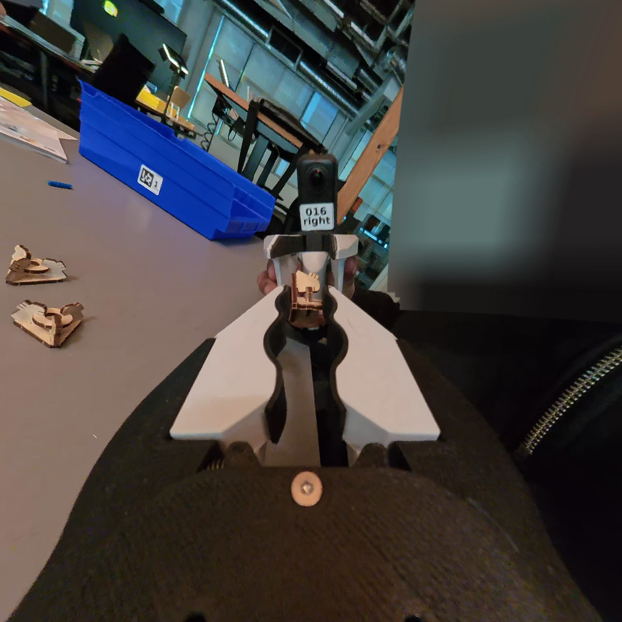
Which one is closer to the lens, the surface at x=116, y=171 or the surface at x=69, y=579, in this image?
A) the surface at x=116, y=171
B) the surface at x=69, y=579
B)
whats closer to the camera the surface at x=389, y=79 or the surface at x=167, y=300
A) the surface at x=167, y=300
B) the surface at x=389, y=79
A)
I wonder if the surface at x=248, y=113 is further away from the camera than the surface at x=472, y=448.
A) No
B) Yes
B)
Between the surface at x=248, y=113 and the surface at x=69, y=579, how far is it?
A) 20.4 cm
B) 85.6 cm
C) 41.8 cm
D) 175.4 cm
D)
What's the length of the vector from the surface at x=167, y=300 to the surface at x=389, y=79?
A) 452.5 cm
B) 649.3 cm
A)
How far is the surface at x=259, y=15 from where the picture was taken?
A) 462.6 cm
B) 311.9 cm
A)
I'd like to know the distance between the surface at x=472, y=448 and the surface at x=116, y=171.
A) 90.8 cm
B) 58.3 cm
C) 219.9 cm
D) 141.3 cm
B)
